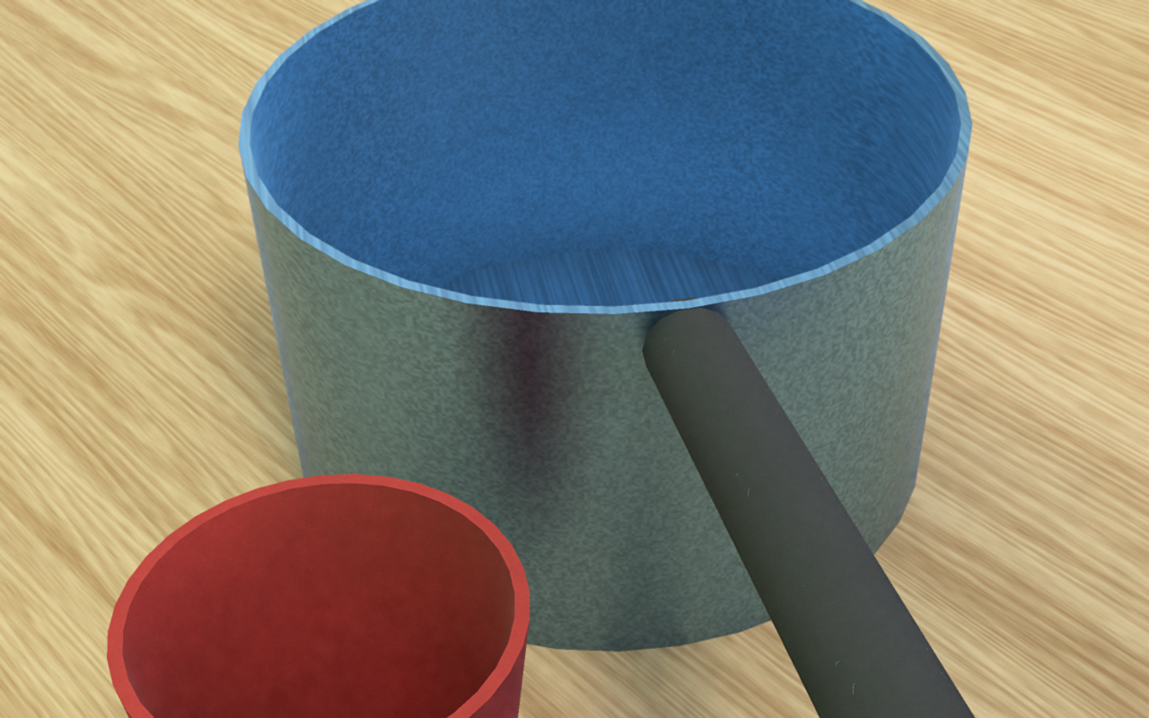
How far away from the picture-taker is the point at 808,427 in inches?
17.17

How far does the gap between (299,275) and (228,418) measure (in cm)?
13.0

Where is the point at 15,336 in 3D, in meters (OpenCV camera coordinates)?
(-0.192, -0.008, 0.592)

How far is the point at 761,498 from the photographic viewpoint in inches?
12.80

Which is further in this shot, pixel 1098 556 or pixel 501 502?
pixel 1098 556

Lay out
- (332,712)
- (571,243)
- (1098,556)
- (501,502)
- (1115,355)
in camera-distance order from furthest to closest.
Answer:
(571,243) → (1115,355) → (1098,556) → (501,502) → (332,712)

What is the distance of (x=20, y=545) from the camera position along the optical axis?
0.508 metres

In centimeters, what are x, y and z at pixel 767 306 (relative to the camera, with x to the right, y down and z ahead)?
(4.5, -1.2, 40.4)

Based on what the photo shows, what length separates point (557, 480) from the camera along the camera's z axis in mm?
430

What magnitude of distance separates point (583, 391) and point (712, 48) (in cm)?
19.2

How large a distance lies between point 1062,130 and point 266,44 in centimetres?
34.3

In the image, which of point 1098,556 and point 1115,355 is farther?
point 1115,355

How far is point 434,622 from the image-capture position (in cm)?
38.6

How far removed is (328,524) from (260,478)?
0.513 ft

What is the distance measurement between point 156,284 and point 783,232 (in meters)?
0.223

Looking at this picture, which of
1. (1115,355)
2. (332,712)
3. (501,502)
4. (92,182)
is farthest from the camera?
(92,182)

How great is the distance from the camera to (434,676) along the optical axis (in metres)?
0.394

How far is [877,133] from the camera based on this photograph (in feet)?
1.748

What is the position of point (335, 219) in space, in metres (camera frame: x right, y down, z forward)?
(-0.076, -0.044, 0.548)

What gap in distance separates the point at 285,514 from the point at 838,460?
0.504 ft

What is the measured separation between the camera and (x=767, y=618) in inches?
18.69

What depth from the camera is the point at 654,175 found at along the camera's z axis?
1.962ft
